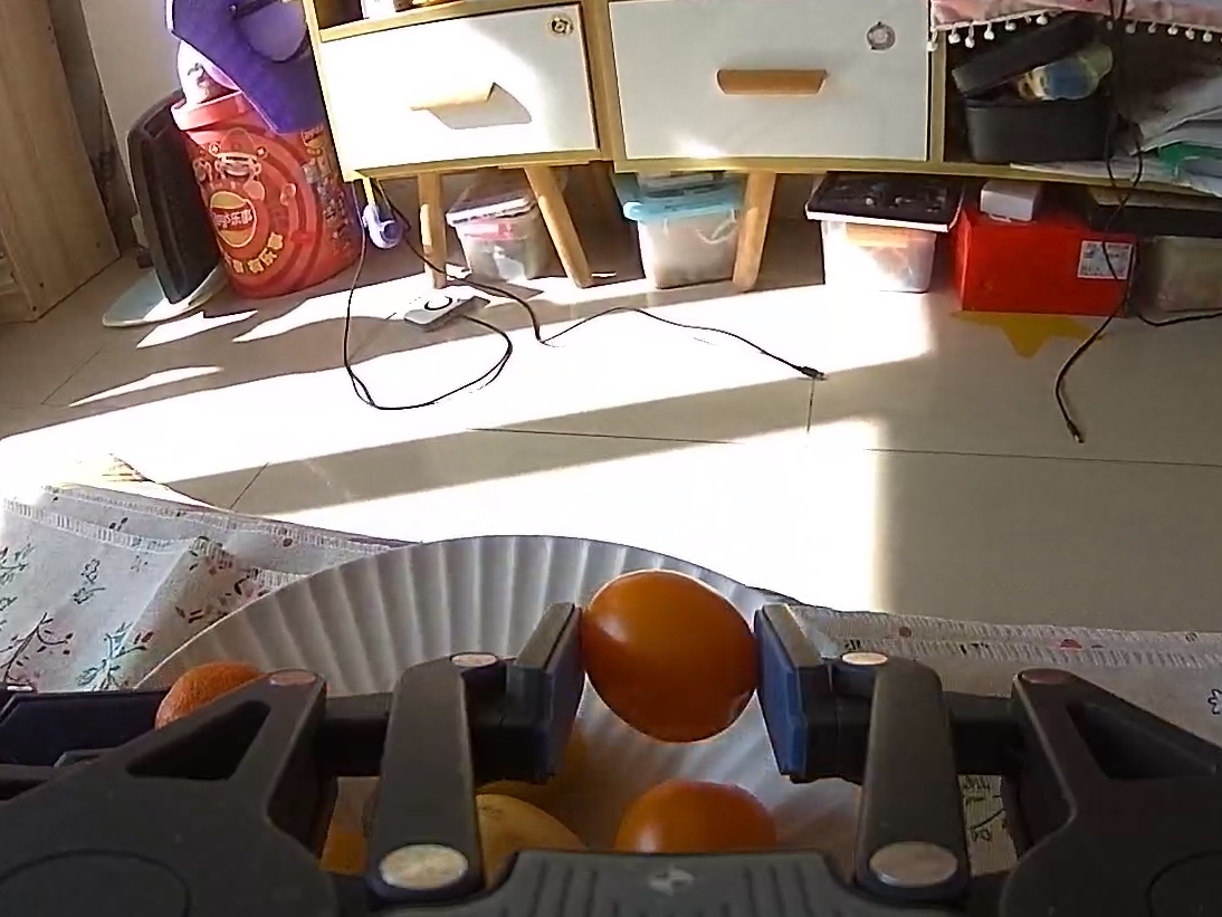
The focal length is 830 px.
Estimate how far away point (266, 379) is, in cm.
101.3
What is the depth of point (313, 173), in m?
1.142
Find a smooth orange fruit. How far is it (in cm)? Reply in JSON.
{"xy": [670, 658], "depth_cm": 12.8}
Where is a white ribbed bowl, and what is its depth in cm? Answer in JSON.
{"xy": [360, 622], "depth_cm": 20.2}
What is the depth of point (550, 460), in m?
0.822
